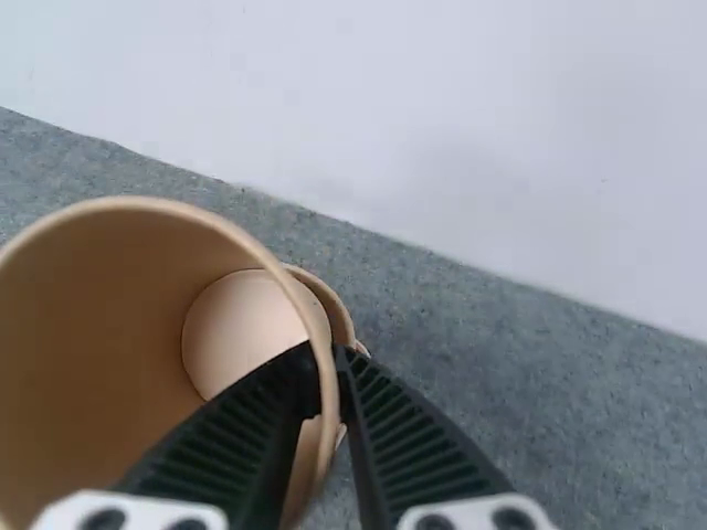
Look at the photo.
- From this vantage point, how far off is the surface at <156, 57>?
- 34.7 centimeters
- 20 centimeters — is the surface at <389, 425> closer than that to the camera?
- Yes
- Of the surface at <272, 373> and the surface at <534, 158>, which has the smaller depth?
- The surface at <272, 373>
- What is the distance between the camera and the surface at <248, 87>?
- 34.7 centimeters
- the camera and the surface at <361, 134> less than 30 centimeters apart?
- No
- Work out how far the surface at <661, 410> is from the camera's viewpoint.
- 38.3 centimeters
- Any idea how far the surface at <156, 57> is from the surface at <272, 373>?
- 30.9 centimeters
